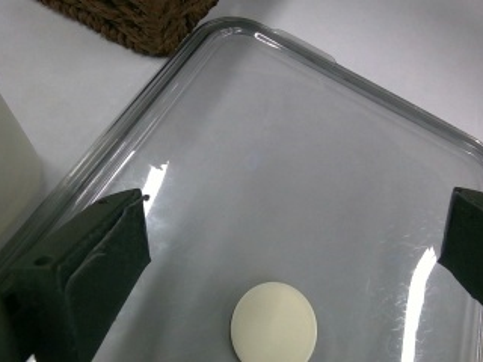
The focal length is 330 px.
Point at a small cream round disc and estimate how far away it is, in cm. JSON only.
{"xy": [275, 317], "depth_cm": 13.0}
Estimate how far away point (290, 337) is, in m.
0.129
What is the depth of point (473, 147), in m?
0.201
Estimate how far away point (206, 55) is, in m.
0.181
